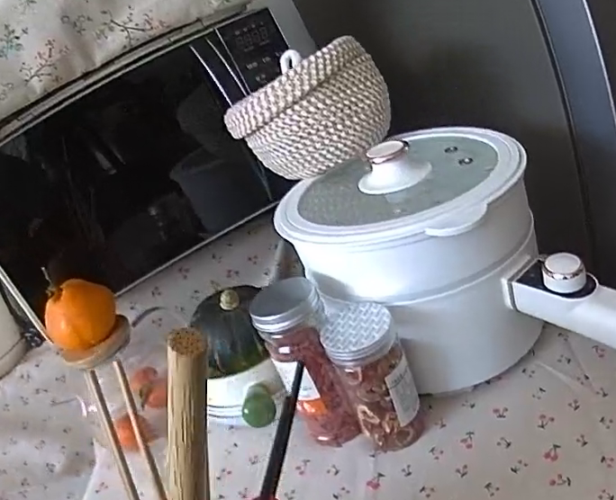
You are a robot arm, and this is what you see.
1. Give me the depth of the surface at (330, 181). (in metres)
0.543m
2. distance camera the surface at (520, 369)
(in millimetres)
482mm
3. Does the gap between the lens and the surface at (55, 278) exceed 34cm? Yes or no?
Yes
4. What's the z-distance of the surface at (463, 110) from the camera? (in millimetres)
730mm
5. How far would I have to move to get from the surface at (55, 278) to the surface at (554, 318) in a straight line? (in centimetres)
54.2cm
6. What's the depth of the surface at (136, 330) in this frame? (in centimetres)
59.1cm
